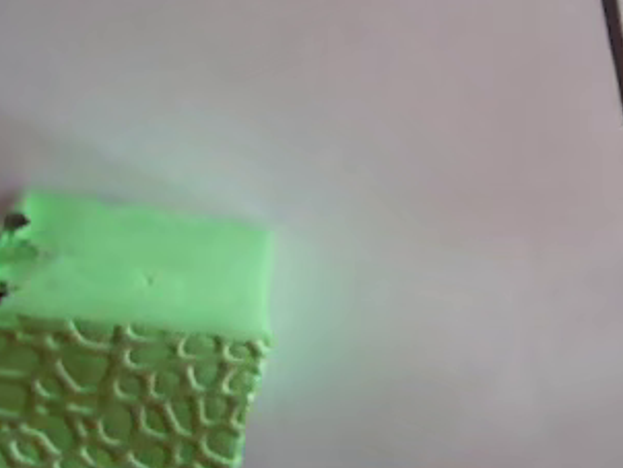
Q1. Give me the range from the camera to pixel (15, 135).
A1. 3.9 inches

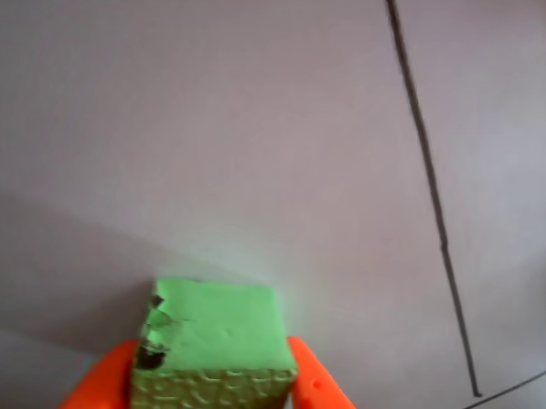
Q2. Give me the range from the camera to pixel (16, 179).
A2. 3.0 inches

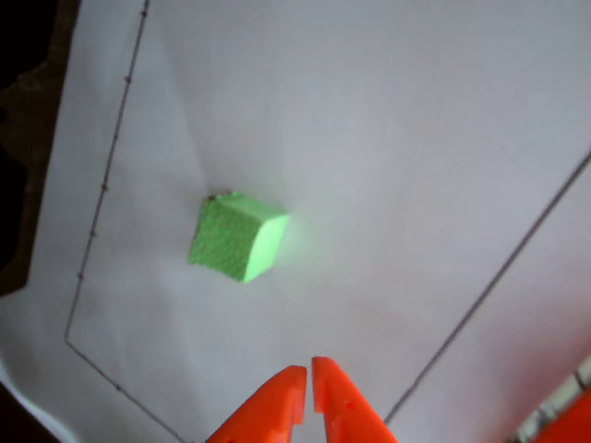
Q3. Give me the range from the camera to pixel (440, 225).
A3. 5.5 inches

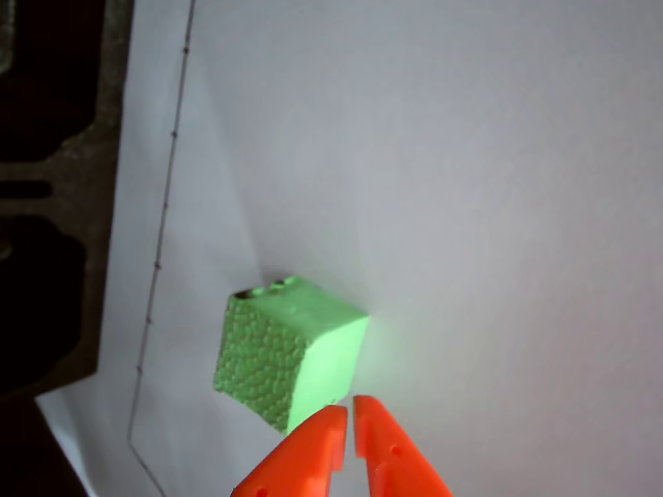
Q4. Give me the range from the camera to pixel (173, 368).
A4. 7.6 inches

